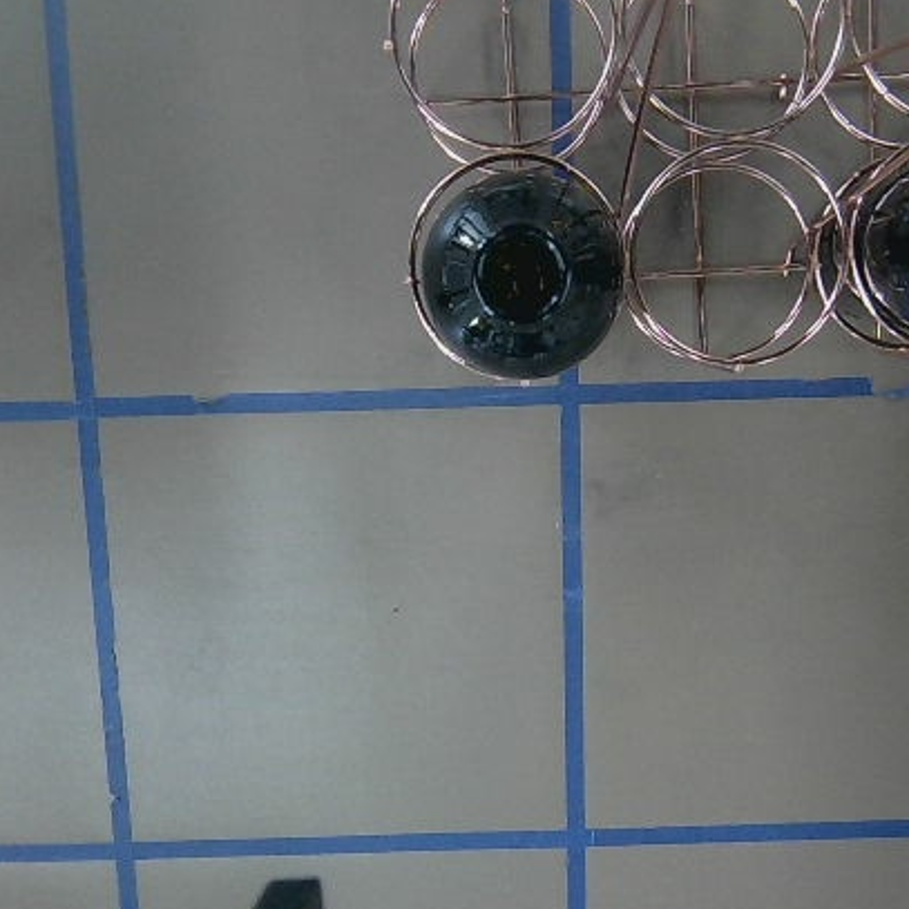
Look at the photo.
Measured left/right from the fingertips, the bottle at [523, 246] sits 2.1 cm left.
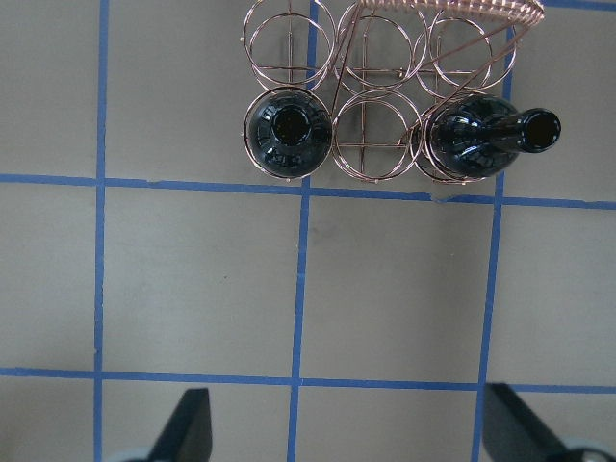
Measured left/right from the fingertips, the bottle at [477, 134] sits 12.1 cm right.
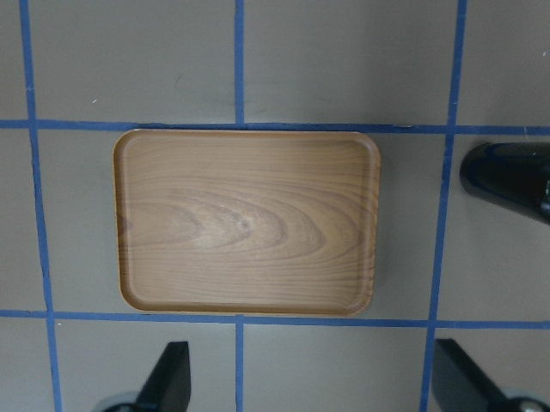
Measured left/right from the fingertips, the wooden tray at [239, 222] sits 5.9 cm left.
